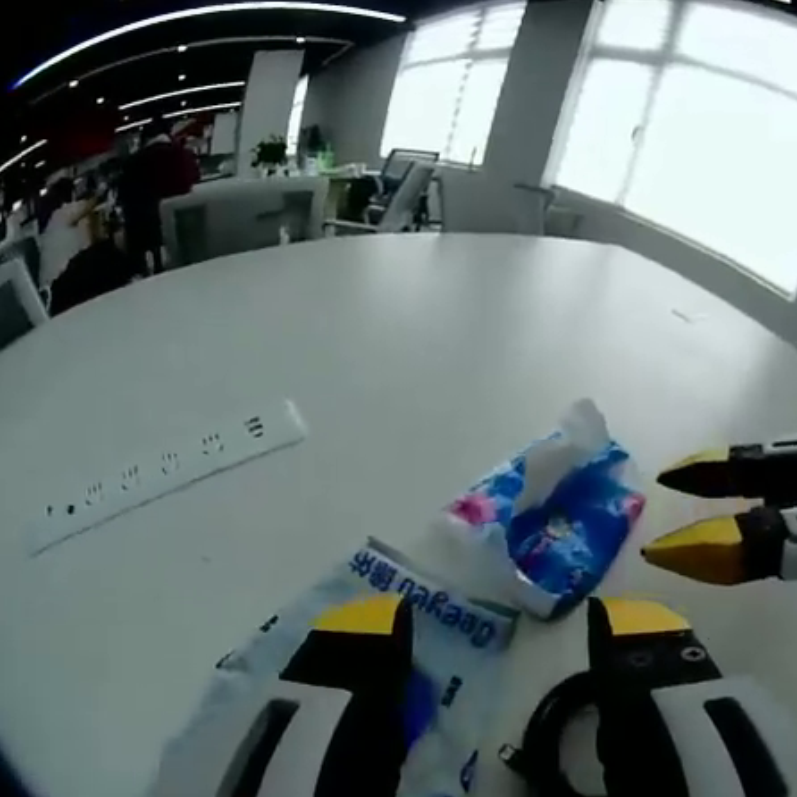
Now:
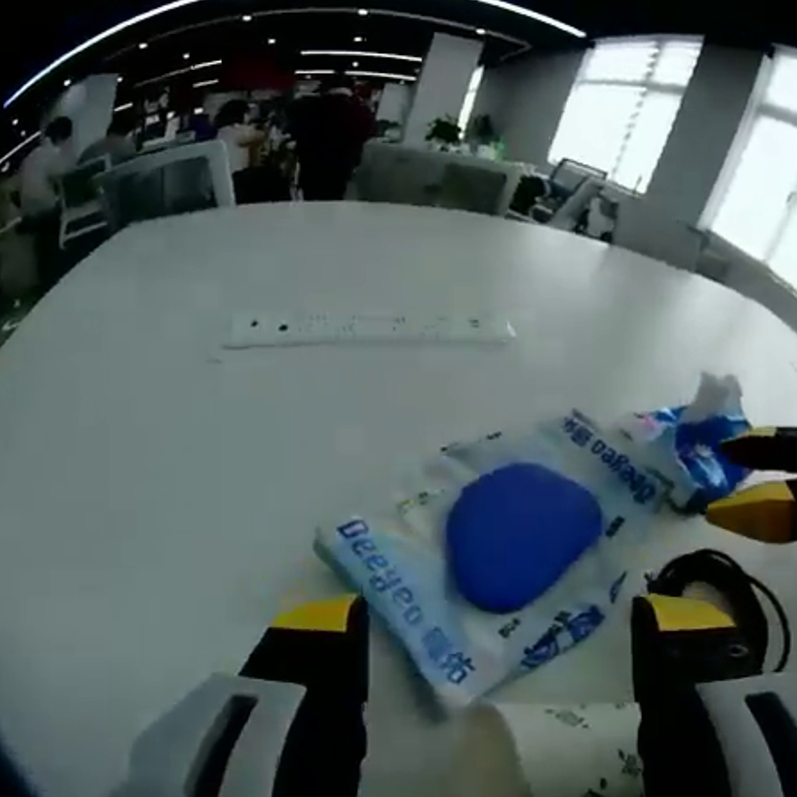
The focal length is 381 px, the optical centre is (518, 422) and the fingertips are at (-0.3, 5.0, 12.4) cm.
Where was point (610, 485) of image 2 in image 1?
[436, 631]
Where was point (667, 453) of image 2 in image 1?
[501, 564]
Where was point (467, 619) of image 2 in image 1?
out of view
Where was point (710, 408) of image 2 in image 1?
[566, 461]
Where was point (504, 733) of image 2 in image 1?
out of view
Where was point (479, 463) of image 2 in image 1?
[262, 668]
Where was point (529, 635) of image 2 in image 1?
out of view
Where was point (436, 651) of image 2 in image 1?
out of view
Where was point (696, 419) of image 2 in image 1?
[544, 491]
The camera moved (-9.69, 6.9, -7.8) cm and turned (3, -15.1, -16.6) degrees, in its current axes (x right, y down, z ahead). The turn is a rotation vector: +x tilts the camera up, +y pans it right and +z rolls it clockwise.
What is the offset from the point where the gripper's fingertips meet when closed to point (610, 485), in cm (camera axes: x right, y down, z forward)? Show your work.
In image 1: (436, 631)
Lens distortion: too large to triangulate
Depth ≈ 25.9 cm
Right of the camera ≈ 6.5 cm
Down from the camera ≈ 4.4 cm
From the fingertips = (right, down, depth) - fingertips = (6.5, 4.4, 25.9) - (-0.3, 5.0, 12.4) = (6.8, -0.6, 13.5) cm
Between the fingers? no
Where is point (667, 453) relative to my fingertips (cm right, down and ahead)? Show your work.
In image 1: (501, 564)
Lens distortion: small
Without the rotation = (501, 564) rotated by (-3, 15.1, 16.6) degrees = (557, 592)
Parallax in y = 592 - 453 = 139 px
Pixels from centre = 592 - 422 = 170 px
Depth = (focal length · move down - pixels from centre · move ahead) / parallax = (381 · 6.9 - 170 · (-7.8)) / 139 = (2628.9 - (-1326)) / 139 = 3954.9 / 139 = 28.5 cm
Right of the camera ≈ 11.9 cm
Down from the camera ≈ 2.4 cm
From the fingertips = (right, down, depth) - fingertips = (11.9, 2.4, 28.5) - (-0.3, 5.0, 12.4) = (12.2, -2.6, 16.1) cm
Between the fingers? no
